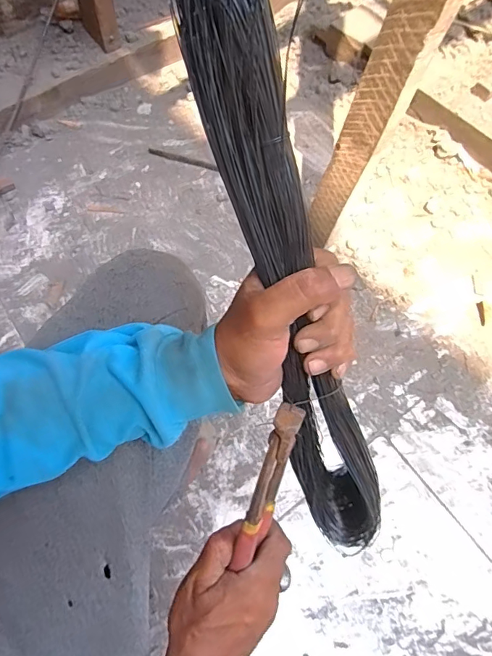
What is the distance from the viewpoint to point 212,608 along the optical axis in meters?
0.35

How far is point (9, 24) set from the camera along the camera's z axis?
0.93 metres

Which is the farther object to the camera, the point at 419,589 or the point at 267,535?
the point at 419,589

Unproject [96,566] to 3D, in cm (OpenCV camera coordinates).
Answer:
(-11.7, 18.5, 36.5)

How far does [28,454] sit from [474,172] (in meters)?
1.00

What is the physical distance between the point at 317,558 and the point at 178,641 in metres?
0.37

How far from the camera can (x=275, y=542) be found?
379 millimetres

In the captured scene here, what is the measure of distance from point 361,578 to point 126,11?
4.037 ft

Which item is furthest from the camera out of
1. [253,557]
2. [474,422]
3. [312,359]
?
[474,422]

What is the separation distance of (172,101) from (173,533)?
892 millimetres

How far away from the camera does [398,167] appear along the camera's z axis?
98.2cm

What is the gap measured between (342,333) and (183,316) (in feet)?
0.44

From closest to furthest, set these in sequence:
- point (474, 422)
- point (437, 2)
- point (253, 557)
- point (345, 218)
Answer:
point (253, 557), point (437, 2), point (474, 422), point (345, 218)

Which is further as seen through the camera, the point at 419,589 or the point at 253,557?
the point at 419,589

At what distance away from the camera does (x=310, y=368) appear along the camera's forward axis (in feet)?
0.99

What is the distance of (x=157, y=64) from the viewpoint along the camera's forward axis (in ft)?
3.38

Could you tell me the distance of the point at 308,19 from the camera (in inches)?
44.59

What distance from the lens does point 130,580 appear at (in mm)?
364

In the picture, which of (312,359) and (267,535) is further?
(267,535)

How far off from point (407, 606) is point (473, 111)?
2.998 ft

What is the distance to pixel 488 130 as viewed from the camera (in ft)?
3.08

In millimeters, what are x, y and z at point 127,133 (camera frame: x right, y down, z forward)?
(-267, -438, 984)

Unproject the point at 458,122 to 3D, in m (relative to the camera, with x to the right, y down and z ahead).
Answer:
(0.446, -0.436, 0.964)
